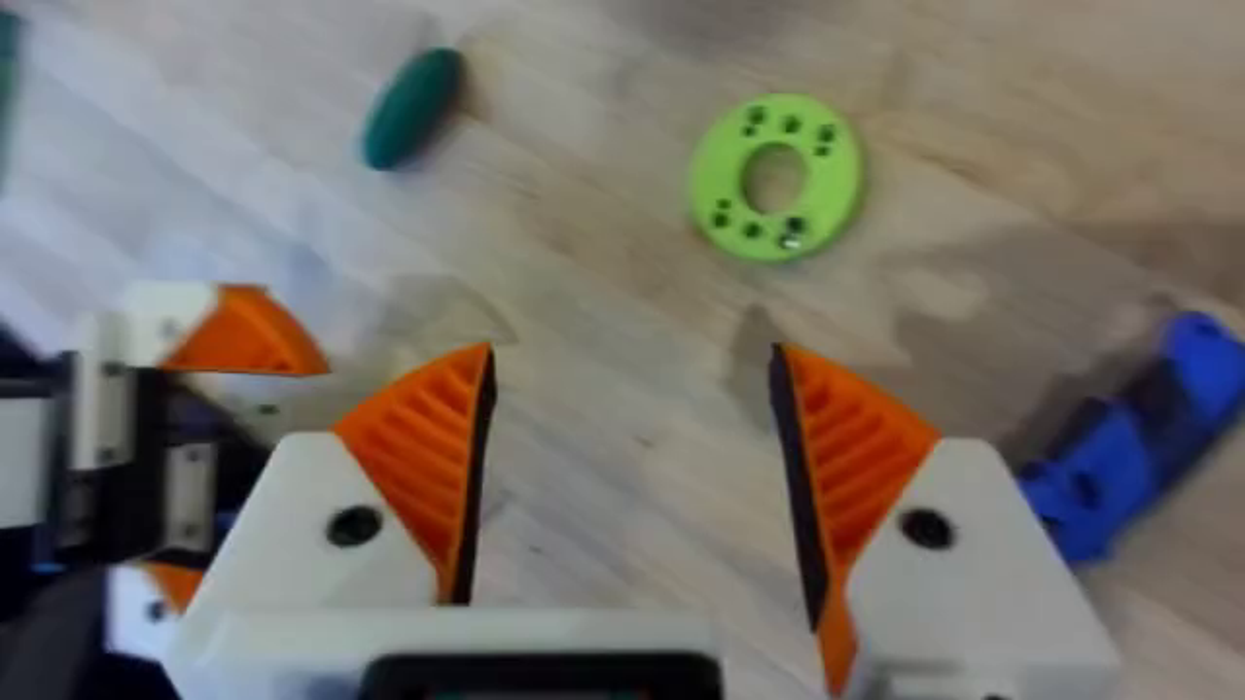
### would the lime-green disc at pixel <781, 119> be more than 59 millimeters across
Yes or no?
yes

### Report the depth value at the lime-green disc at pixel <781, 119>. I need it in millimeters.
It's 369 millimeters away.

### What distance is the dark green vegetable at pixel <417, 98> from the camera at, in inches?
It's roughly 17.4 inches from the lens.

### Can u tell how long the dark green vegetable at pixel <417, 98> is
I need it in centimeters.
close to 9.1 centimeters

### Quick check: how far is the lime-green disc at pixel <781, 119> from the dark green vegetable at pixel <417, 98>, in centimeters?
That's roughly 22.5 centimeters.

